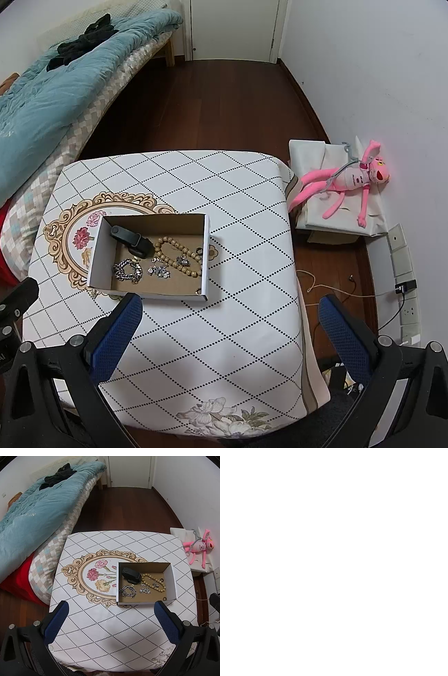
[request] What depth would a depth sensor at the camera report for pixel (333, 227) in cm? No need to be exact.
[reply] Around 66 centimeters.
[request] What depth would a depth sensor at the camera report for the patterned tabletop at (231, 344) in cm? No need to be exact.
[reply] Around 29 centimeters.
[request] What depth would a depth sensor at the camera report for the shallow white cardboard box at (97, 253) in cm? No need to be exact.
[reply] Around 29 centimeters.
[request] What depth would a depth sensor at the camera report for the pink plush toy at (345, 181) in cm? No need to be exact.
[reply] Around 69 centimeters.
[request] What depth would a depth sensor at the camera report for pixel (230, 53) in cm? No need to be exact.
[reply] Around 164 centimeters.
